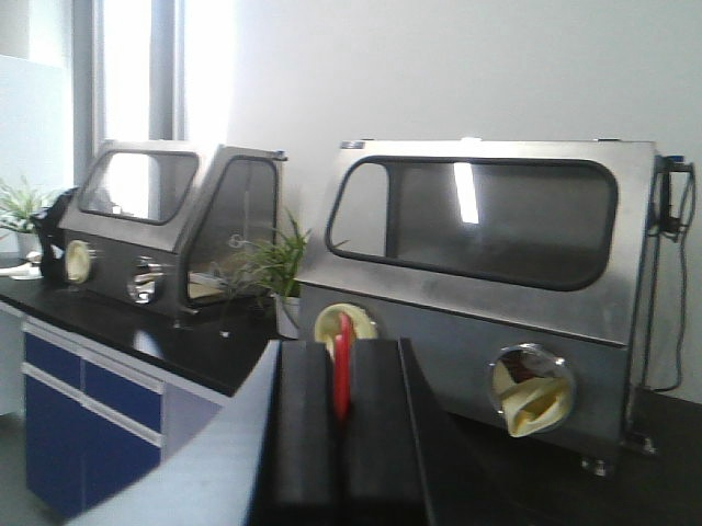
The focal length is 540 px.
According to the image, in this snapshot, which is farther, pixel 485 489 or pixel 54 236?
pixel 54 236

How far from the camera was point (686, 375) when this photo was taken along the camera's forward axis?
1345mm

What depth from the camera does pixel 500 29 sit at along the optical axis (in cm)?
153.5

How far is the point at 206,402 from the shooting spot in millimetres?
1330

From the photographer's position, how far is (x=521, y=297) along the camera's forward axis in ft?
3.080

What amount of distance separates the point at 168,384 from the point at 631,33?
142.4 centimetres

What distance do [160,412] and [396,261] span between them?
0.728m

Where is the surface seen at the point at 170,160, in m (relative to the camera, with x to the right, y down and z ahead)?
(-0.529, -0.248, 1.710)

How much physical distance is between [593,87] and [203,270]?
1.172 meters

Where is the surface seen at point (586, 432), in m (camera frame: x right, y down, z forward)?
(0.405, 0.316, 0.891)

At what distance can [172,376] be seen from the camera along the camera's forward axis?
1.292 metres

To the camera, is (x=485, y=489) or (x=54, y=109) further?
(x=54, y=109)

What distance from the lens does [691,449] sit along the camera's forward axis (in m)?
0.973

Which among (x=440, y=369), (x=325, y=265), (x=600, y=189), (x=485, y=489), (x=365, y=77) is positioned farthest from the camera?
(x=365, y=77)

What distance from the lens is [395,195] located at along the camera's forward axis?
1276 millimetres

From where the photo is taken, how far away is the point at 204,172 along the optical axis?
1546mm

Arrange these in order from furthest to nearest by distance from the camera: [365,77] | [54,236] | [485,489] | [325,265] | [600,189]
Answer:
[54,236] → [365,77] → [325,265] → [600,189] → [485,489]

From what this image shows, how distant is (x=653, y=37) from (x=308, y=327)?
107.7 centimetres

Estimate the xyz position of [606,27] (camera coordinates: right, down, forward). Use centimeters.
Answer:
(67.4, -53.3, 137.4)

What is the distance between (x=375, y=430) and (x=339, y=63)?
1.915 metres

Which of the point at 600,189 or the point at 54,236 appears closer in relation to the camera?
the point at 600,189

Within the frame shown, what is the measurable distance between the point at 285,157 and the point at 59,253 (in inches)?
38.28

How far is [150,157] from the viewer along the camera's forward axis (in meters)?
1.780
